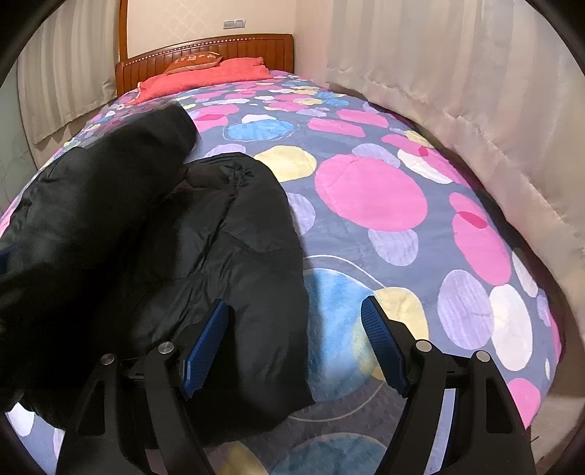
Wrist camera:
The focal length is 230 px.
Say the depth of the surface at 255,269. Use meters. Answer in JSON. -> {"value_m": 0.134}
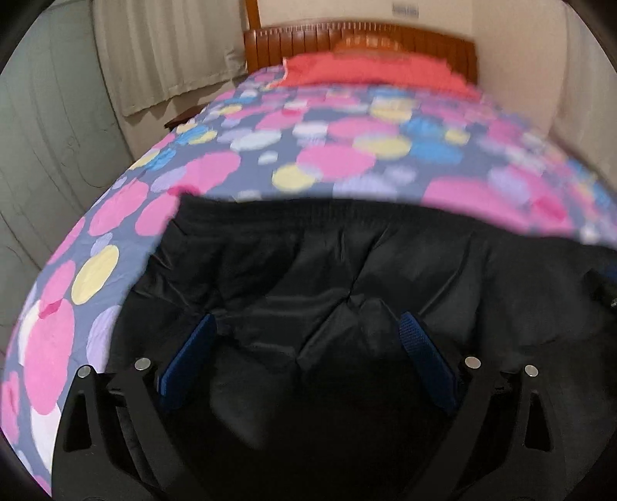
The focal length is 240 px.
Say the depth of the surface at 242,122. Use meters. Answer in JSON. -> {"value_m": 0.540}
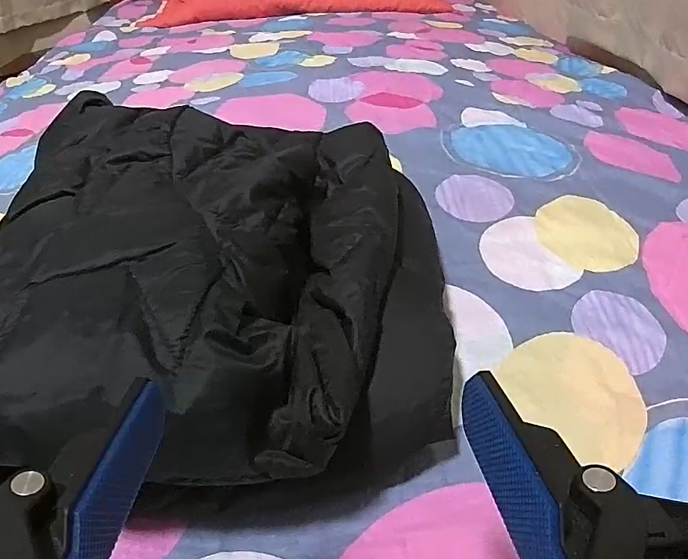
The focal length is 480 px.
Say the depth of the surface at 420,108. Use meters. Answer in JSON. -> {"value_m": 0.596}
